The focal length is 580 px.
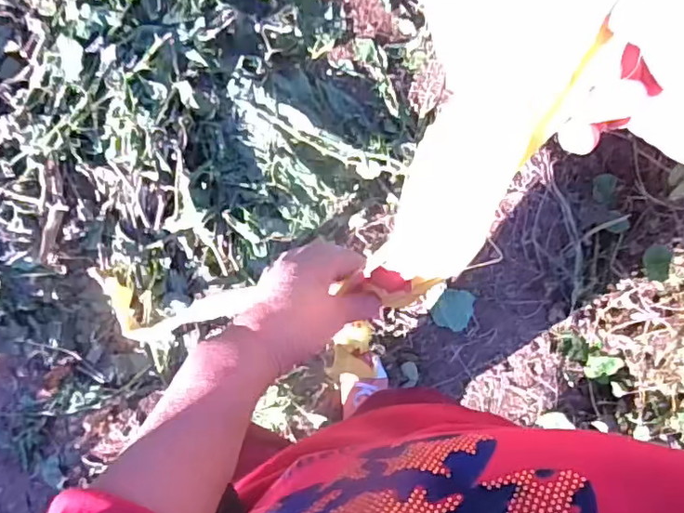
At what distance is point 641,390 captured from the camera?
1192 mm

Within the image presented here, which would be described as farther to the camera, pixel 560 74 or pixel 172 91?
pixel 172 91

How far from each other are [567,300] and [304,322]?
93.4 centimetres

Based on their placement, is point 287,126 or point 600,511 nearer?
point 600,511

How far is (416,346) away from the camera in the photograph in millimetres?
1234

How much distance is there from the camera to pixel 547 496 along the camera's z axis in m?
0.201

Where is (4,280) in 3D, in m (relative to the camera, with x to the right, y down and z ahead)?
(-0.639, 0.052, 1.152)

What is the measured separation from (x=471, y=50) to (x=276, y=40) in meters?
1.062

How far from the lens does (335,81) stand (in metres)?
1.292

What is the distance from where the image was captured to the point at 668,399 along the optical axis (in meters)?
1.171

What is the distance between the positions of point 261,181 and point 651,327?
32.91 inches

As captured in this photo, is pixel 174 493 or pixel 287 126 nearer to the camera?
pixel 174 493

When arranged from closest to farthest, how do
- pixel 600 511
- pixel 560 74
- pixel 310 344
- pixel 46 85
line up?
pixel 600 511
pixel 560 74
pixel 310 344
pixel 46 85

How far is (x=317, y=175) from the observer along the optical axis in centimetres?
122.7

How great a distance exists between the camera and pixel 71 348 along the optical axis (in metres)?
1.161

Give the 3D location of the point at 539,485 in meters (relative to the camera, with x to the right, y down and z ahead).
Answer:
(0.074, 0.086, 0.207)

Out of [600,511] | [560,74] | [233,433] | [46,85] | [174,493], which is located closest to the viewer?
[600,511]

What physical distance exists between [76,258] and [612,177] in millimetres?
1097

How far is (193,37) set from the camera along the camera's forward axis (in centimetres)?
121.0

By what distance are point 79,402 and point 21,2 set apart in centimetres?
77.8

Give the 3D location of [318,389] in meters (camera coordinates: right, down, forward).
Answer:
(-0.046, 0.277, 1.177)

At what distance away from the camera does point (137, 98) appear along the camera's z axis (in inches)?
46.22

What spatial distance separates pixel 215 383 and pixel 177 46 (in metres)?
0.991
